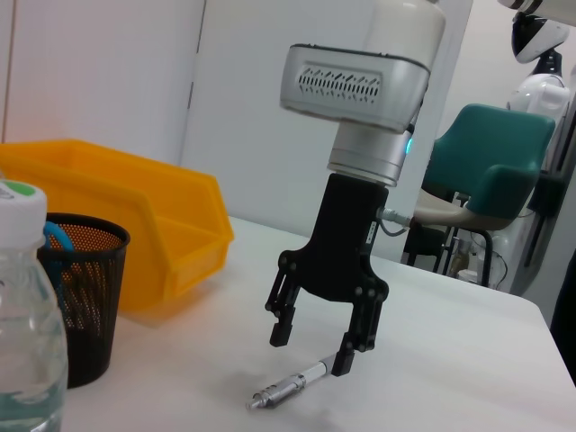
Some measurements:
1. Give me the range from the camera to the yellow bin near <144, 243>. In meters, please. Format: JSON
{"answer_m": 0.48}
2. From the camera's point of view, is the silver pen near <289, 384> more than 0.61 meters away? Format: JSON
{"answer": false}
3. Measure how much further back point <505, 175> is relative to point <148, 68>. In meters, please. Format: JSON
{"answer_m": 0.57}
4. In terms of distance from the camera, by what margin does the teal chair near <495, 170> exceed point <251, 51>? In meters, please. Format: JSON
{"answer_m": 0.44}
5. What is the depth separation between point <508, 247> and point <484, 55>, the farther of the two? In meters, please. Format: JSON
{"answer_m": 0.44}
